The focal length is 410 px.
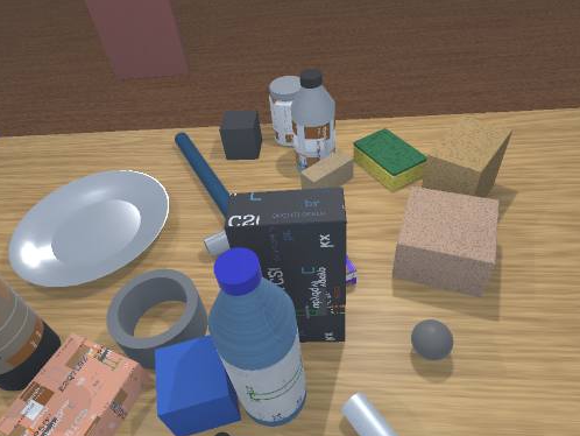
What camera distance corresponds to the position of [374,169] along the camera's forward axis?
617mm

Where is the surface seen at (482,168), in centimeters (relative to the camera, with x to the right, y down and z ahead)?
(21.8, -5.6, 47.7)

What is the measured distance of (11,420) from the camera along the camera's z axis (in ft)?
1.233

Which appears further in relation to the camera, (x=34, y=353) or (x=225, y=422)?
(x=34, y=353)

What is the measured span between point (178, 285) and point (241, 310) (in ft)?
0.703

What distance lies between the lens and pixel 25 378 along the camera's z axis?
0.428 metres

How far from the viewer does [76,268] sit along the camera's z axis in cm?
54.4

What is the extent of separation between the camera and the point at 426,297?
47.6cm

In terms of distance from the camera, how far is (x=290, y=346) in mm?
310

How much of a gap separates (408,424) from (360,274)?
0.174m

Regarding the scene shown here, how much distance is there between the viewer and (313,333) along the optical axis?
1.426ft

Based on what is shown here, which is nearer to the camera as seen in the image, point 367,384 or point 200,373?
point 200,373

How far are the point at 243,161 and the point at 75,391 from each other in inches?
16.35

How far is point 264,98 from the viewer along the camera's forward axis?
90.08 inches

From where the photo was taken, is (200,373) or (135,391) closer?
(200,373)

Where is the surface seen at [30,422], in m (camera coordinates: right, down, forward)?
(-0.241, 0.190, 0.373)

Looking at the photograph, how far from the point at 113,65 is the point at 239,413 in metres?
2.667
